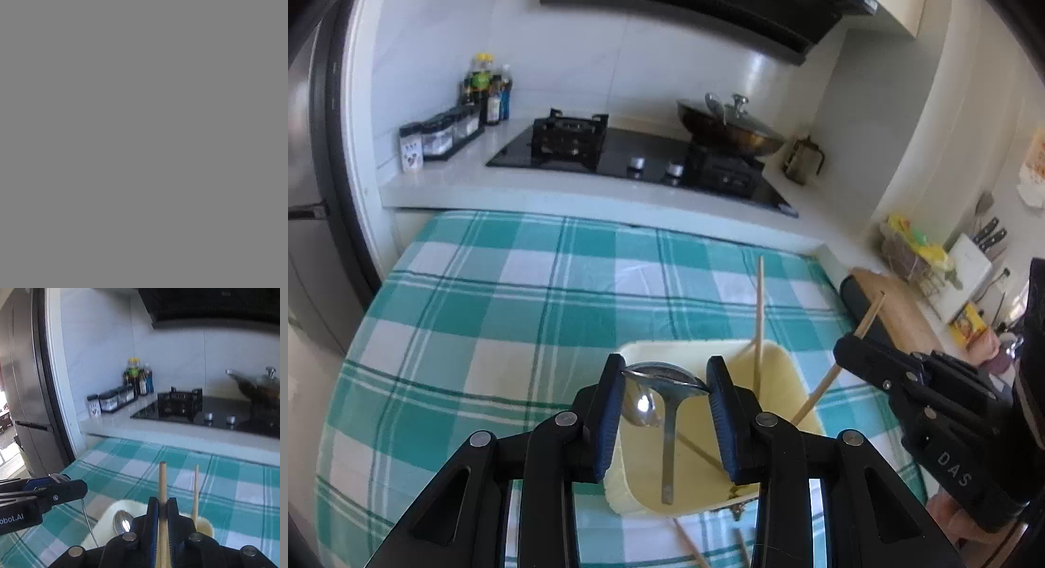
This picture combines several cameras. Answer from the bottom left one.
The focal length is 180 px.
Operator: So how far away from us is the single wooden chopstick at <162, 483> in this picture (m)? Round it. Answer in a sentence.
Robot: The single wooden chopstick at <162, 483> is at a depth of 0.12 m.
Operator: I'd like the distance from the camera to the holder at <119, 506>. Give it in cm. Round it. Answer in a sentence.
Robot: The distance between the lens and the holder at <119, 506> is 25 cm.
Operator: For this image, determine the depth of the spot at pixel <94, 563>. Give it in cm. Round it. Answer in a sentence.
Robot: The camera sees the spot at pixel <94, 563> at a depth of 6 cm.
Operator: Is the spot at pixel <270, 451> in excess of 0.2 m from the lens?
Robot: Yes
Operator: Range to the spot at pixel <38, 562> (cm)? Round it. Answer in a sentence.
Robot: Looking through the camera, the spot at pixel <38, 562> is about 25 cm away.
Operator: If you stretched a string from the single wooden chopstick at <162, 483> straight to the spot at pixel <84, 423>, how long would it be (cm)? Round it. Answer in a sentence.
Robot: From the single wooden chopstick at <162, 483> to the spot at pixel <84, 423> it is 75 cm.
